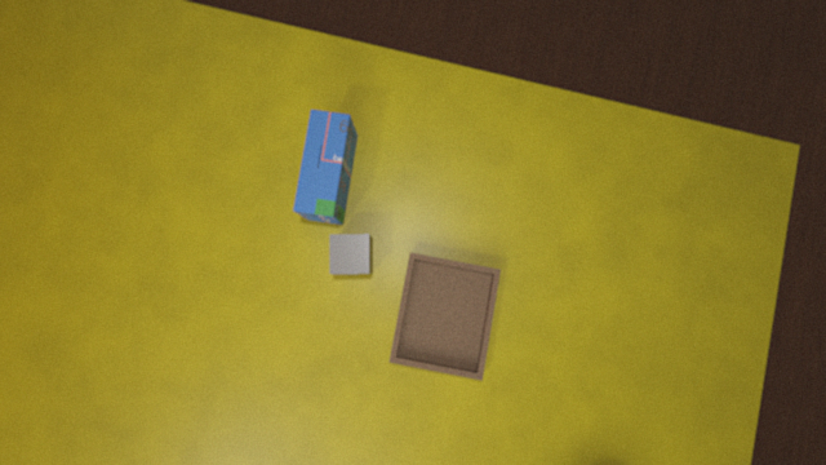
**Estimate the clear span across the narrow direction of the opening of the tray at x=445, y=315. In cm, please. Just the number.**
9.0

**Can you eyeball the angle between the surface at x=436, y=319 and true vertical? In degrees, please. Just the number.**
90

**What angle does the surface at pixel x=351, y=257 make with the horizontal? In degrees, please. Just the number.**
0

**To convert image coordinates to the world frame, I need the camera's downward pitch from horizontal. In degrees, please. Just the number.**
84

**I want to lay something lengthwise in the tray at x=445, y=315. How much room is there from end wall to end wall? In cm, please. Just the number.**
10.9

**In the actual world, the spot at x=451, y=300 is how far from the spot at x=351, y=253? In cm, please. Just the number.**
12.5

